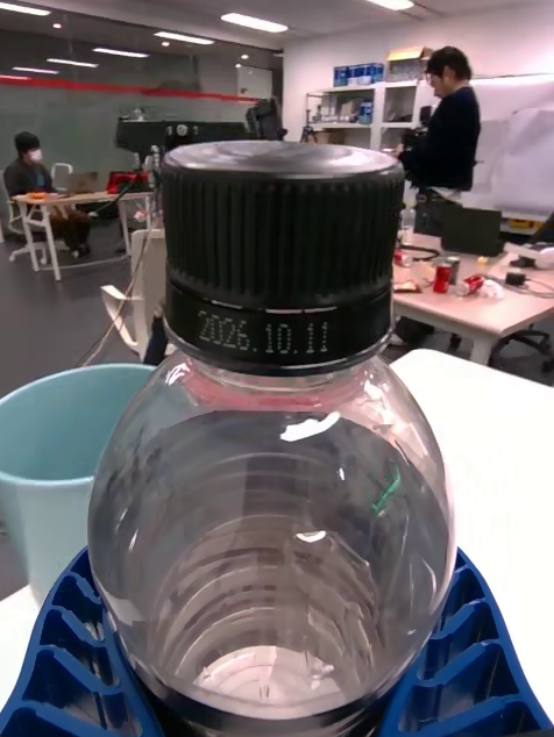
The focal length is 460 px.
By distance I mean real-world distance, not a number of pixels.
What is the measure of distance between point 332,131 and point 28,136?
439.1cm

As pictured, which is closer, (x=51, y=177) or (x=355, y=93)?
(x=51, y=177)

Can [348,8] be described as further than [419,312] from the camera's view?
Yes

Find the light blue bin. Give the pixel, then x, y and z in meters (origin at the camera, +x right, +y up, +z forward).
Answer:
[44,463], at (-0.205, -0.084, 0.400)

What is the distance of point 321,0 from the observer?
5547 millimetres

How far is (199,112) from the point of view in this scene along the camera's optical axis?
268.01 inches

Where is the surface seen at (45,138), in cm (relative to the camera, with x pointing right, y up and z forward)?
(-295.3, 293.9, 579.1)

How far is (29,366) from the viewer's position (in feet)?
9.03

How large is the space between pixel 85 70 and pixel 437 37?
457.5 centimetres

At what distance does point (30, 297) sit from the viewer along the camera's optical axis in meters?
3.96

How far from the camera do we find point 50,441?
40.2 centimetres

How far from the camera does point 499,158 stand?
5.27m

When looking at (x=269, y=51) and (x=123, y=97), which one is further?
(x=269, y=51)

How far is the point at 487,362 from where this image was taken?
1442 millimetres

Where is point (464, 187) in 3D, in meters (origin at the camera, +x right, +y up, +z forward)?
(1.153, 1.110, 2.795)

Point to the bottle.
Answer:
(270, 508)

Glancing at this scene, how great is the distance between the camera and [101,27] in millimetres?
5905

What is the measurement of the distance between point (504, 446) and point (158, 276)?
1544 millimetres

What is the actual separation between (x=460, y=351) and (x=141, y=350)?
2.02m
